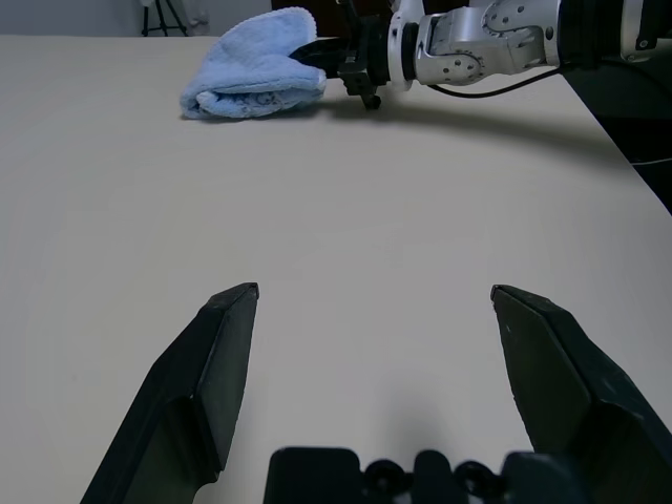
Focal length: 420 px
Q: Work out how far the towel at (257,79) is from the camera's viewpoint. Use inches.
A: Depth: 16.2 in.
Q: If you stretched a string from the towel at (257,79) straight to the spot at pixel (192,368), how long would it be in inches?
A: That's roughly 15.2 in.
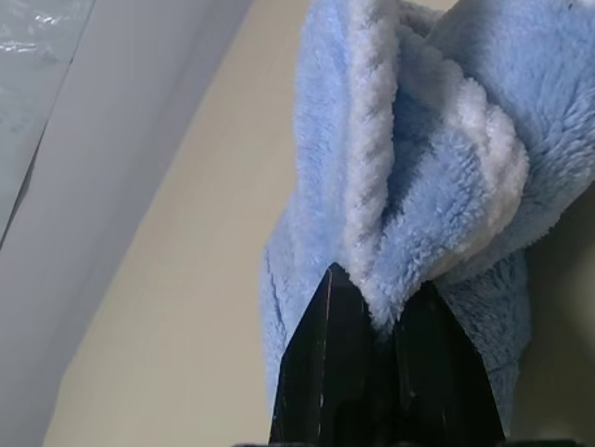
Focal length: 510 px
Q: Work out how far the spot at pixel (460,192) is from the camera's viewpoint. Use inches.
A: Depth: 3.8 in.
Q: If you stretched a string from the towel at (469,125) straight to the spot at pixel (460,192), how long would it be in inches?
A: That's roughly 0.5 in.
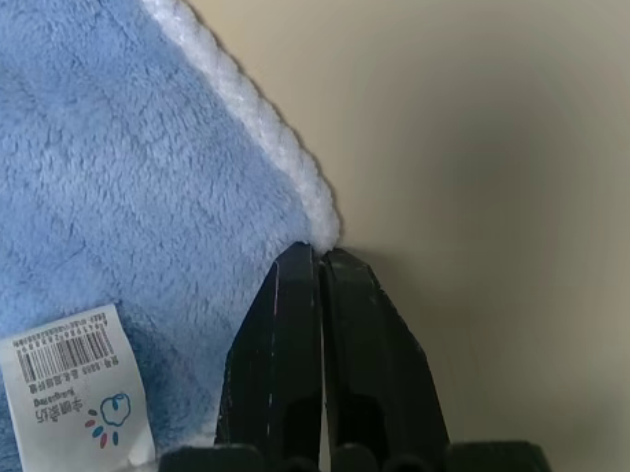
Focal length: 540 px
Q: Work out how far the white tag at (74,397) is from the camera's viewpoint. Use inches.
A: Depth: 4.4 in.
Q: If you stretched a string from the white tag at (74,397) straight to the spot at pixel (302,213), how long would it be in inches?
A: That's roughly 2.5 in.
